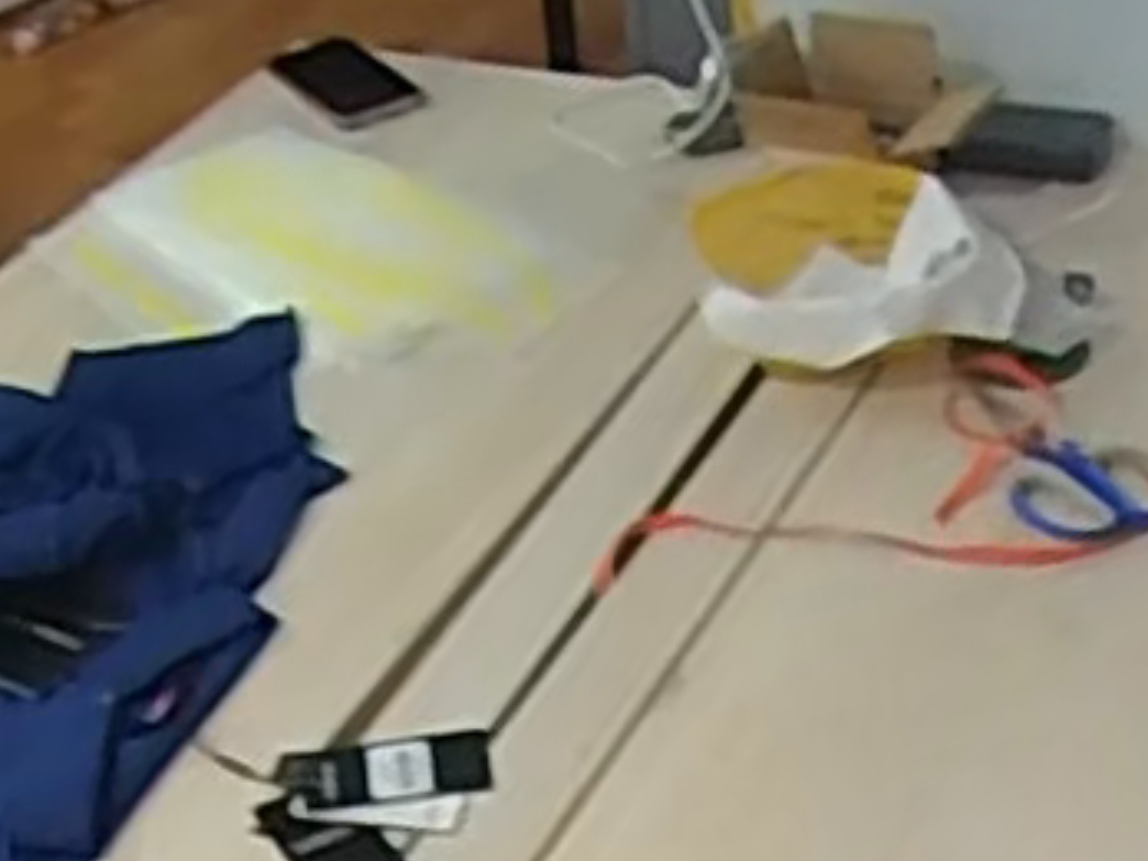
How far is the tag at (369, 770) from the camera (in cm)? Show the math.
Opposite edges: (273, 782), (490, 755)
Physical span ≈ 11.4 cm
Span in pixels = √((490 - 273)² + (782 - 755)²) = 219 px
Focal length ≈ 2100 px
Distance = focal length × physical span / span in pixels = 2100 × 11.4 / 219 = 109.3 cm
